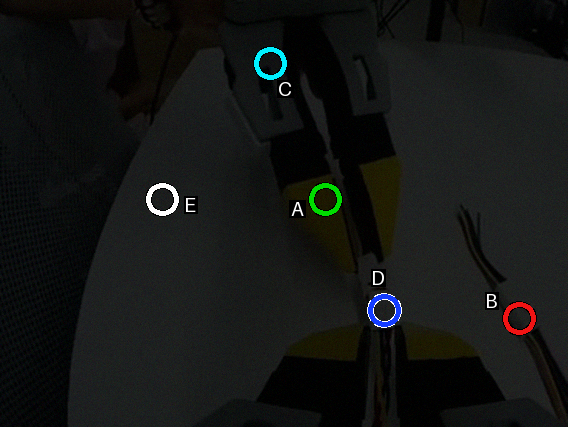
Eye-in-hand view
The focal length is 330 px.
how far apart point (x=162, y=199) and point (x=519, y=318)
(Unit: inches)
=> 9.5 inches
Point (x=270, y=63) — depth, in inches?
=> 5.6 inches
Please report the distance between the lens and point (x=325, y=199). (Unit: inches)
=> 5.5 inches
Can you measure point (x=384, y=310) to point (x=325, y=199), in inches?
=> 2.1 inches
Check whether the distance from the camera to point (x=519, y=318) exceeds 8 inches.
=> No
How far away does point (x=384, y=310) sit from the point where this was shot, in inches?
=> 5.2 inches
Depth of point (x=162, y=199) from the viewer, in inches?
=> 9.1 inches
